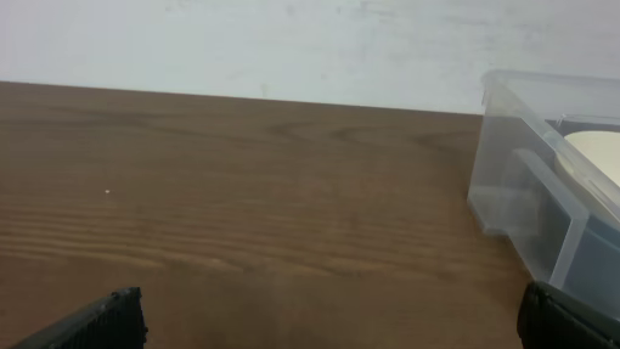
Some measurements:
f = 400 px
[INFO] the container @ (515, 177) ↔ the pale wall @ (298, 19) distance: 36.9 centimetres
[INFO] Distance (the spot at pixel (171, 40), the spot at pixel (146, 256)): 36.0 centimetres
[INFO] farther from camera (the pale wall @ (298, 19) vs the container @ (515, 177)): The pale wall
[INFO] the spot at pixel (192, 39)/the spot at pixel (474, 308) closer to camera: The spot at pixel (474, 308)
[INFO] the spot at pixel (281, 291)/the spot at pixel (171, 40) closer to camera: The spot at pixel (281, 291)
[INFO] measured depth of the spot at pixel (525, 173): 30.5 centimetres
[INFO] the spot at pixel (146, 256) depth (from camera): 33.2 centimetres
[INFO] sensor-to-spot at pixel (501, 216) distance: 35.6 centimetres
